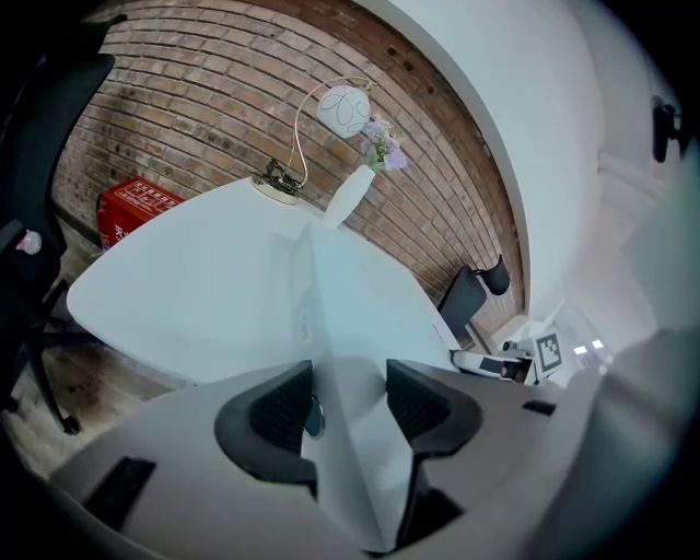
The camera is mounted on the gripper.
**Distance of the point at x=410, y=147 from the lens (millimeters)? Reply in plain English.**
The point at x=410, y=147 is at a depth of 507 millimeters.

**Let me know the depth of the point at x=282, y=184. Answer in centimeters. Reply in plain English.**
The camera is separated from the point at x=282, y=184 by 41.1 centimeters.

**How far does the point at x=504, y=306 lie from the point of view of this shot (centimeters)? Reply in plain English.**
From the lens, the point at x=504, y=306 is about 154.8 centimeters away.

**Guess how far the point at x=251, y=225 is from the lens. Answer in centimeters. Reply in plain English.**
From the viewpoint of this photo, the point at x=251, y=225 is 25.5 centimeters away.

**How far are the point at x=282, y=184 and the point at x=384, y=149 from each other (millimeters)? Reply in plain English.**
Taking depth into account, the point at x=282, y=184 and the point at x=384, y=149 are 293 millimeters apart.

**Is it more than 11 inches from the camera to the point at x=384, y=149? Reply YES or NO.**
YES

